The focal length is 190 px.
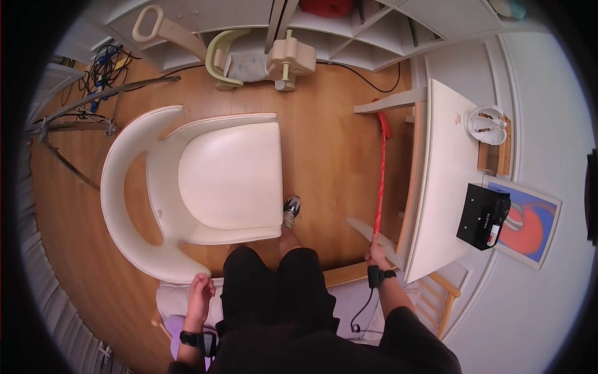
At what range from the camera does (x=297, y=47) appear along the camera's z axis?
653mm

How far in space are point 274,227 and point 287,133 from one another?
0.637 meters

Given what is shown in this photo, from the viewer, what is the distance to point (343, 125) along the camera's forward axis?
123.9 centimetres

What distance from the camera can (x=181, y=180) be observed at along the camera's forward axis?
2.212 feet

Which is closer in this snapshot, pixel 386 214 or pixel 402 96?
pixel 402 96

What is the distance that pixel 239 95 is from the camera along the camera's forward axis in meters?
1.018

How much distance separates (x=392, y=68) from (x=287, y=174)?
1.220m

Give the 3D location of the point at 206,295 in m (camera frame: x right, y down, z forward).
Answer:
(-0.274, 0.264, 0.413)

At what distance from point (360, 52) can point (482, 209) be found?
134.7 centimetres

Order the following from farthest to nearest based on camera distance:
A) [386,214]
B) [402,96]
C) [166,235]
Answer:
[386,214], [402,96], [166,235]

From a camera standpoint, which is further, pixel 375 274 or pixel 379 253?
pixel 379 253

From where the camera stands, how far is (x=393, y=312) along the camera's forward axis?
0.338m

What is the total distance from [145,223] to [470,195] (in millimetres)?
1993

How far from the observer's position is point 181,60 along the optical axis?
30.17 inches

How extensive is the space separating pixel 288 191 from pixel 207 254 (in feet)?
2.417

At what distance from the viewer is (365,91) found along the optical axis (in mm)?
1230

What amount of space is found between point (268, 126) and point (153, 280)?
5.207 ft

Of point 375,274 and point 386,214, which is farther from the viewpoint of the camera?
point 386,214

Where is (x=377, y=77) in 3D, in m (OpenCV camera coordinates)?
(0.540, -0.939, 1.226)

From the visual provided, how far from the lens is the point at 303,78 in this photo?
108.2cm

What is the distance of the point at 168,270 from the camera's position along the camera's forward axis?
46.6 cm

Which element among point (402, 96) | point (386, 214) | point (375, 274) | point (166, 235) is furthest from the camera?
point (386, 214)

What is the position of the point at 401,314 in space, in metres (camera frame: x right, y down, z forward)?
(0.206, 0.259, 0.329)
